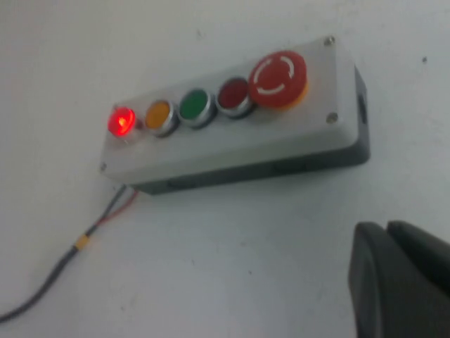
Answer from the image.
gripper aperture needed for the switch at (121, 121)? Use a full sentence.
The physical width of the switch at (121, 121) comes out to 24 millimetres.
